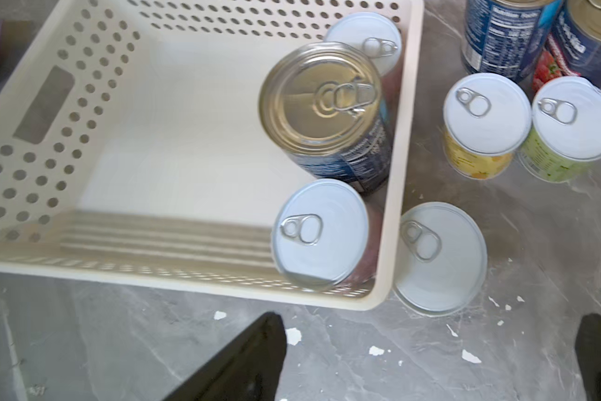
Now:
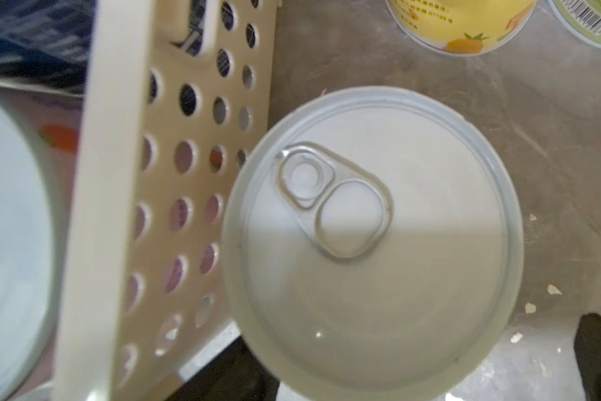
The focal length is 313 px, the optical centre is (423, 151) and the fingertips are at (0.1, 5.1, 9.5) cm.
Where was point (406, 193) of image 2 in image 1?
[446, 240]
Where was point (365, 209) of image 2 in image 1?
[432, 244]
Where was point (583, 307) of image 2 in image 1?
[535, 310]
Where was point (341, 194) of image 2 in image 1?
[424, 238]
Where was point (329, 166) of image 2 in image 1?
[420, 228]
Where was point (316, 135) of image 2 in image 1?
[417, 217]
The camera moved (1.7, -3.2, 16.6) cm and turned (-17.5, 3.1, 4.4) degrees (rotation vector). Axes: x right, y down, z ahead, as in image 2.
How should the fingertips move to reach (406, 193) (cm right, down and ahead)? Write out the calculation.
In image 1: (446, 240)
Lens distortion: small, but non-square pixels can throw off triangulation
Depth by eye ≈ 8.0 cm
Right of the camera = (x - centre x) · depth / focal length = (406 - 423) · 8.0 / 313 = -0.4 cm
Down from the camera = (y - centre y) · depth / focal length = (193 - 151) · 8.0 / 313 = 1.1 cm
From the fingertips = (right, down, depth) - fingertips = (-0.4, 1.1, 8.0) - (0.1, 5.1, 9.5) = (-0.5, -4.0, -1.5) cm
If I closed now, would that point be between the fingertips? no
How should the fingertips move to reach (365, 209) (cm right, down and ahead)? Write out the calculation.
In image 1: (432, 244)
Lens distortion: small, but non-square pixels can throw off triangulation
Depth by eye ≈ 7.9 cm
Right of the camera = (x - centre x) · depth / focal length = (365 - 423) · 7.9 / 313 = -1.5 cm
Down from the camera = (y - centre y) · depth / focal length = (209 - 151) · 7.9 / 313 = 1.5 cm
From the fingertips = (right, down, depth) - fingertips = (-1.5, 1.5, 7.9) - (0.1, 5.1, 9.5) = (-1.6, -3.6, -1.6) cm
If I closed now, would that point be between the fingertips? no
